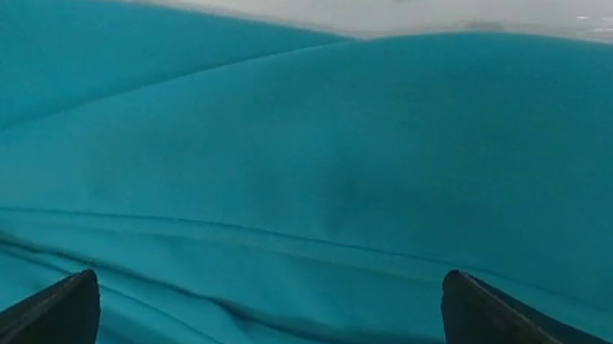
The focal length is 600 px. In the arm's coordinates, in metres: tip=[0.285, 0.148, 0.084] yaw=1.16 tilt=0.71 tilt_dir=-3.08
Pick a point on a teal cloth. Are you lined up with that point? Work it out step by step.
Teal cloth: pixel (271, 189)
Spot straight below the gripper: (339, 220)
Error right in the image ≈ -0.025 m
Error up in the image ≈ 0.010 m
Image right, in the arm's axes = (cos(yaw), sin(yaw)) = (cos(1.16), sin(1.16)) = (0.399, 0.917)
Image up, in the arm's axes = (-sin(yaw), cos(yaw)) = (-0.917, 0.399)
Move = error right × image right + error up × image up = -0.025 × (0.399, 0.917) + 0.010 × (-0.917, 0.399) = (-0.019, -0.019) m
Goal = tip + move = (0.285, 0.148) + (-0.019, -0.019) = (0.266, 0.129) m
Length of the move = √((-0.019)² + (-0.019)²) = 0.027 m
Lined up (within 0.02 m)? 0.027 ≥ 0.02, so no
